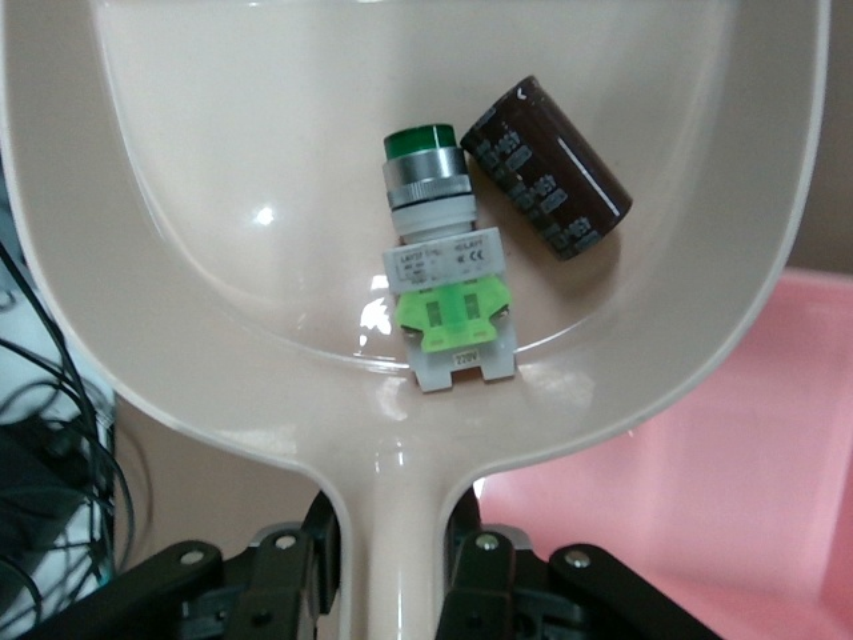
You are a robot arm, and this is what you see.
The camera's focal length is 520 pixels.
<question>Would you say the dark blackish-red block @ x=549, y=167 is narrower than 7.7 centimeters? (Y/N)</question>
<answer>Y</answer>
<question>Which side is the dark blackish-red block @ x=549, y=167 on compared to the bin @ x=719, y=506 in the image, right or left?</question>
<answer>left</answer>
<question>To be at the beige dustpan @ x=241, y=202, must the bin @ x=719, y=506 go farther from the camera or closer to it?</question>
<answer>closer</answer>
<question>To put the dark blackish-red block @ x=549, y=167 where the beige dustpan @ x=241, y=202 is, should it go right or left in the photo?</question>
<answer>left</answer>
<question>The bin @ x=719, y=506 remains still. In the picture, must the dark blackish-red block @ x=549, y=167 travel down or up to get to it?</question>
<answer>down</answer>
<question>The dark blackish-red block @ x=549, y=167 is staying where it is; to get the bin @ x=719, y=506 there, must it go farther from the camera or closer to it?</question>
<answer>closer</answer>
<question>vertically in the picture, does the bin @ x=719, y=506 go down or up to reach the beige dustpan @ x=241, y=202?</question>
<answer>up</answer>
